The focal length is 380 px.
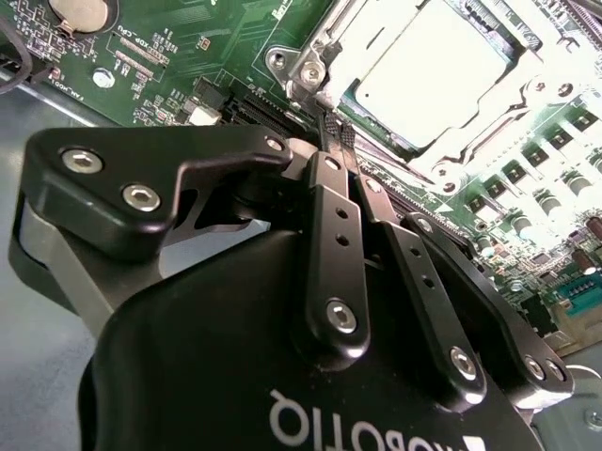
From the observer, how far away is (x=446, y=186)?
171mm

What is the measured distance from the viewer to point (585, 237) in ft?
0.610

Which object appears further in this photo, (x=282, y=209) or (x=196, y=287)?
(x=282, y=209)

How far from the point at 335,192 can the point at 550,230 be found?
0.136 meters

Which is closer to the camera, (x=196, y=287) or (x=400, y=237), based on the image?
(x=196, y=287)

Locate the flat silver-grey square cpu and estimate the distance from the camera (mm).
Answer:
(428, 76), 132 mm

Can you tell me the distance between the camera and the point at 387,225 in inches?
4.36

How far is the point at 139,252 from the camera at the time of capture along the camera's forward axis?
0.074 m

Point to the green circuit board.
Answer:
(189, 48)

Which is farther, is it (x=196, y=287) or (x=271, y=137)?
(x=271, y=137)

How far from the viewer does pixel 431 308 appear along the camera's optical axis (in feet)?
0.280

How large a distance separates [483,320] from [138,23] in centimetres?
15.1

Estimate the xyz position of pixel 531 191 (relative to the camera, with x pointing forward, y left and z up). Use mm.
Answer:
(162, -102, 14)

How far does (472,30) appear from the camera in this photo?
0.123 m

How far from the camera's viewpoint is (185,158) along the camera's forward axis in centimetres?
9.1

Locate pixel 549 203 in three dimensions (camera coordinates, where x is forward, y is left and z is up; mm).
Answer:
(168, -115, 9)

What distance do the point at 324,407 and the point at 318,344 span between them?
0.010m

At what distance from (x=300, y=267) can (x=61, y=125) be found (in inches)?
4.75

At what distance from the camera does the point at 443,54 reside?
5.02 inches
